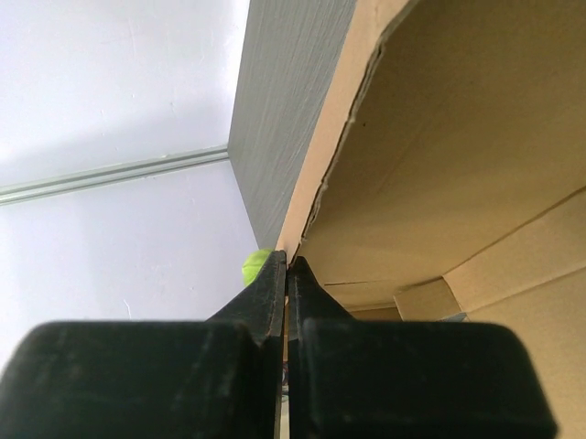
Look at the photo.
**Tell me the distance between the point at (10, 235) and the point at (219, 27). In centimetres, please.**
Estimated: 60.5 centimetres.

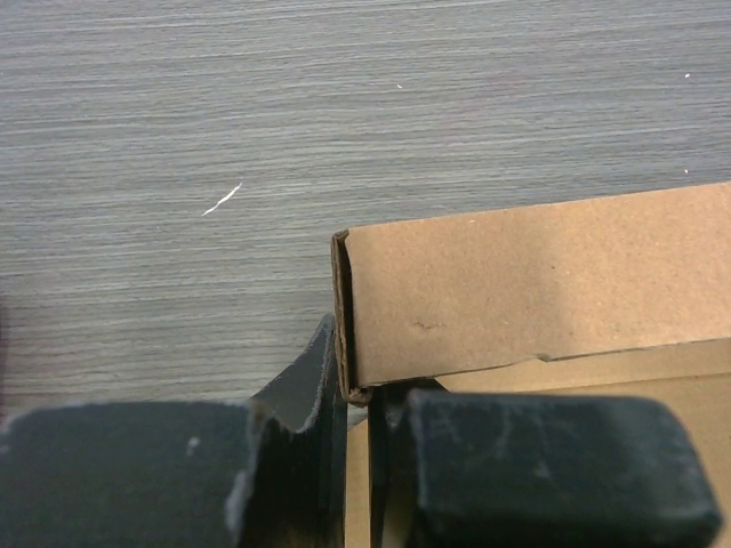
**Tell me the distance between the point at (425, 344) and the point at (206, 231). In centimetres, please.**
Estimated: 17.7 centimetres.

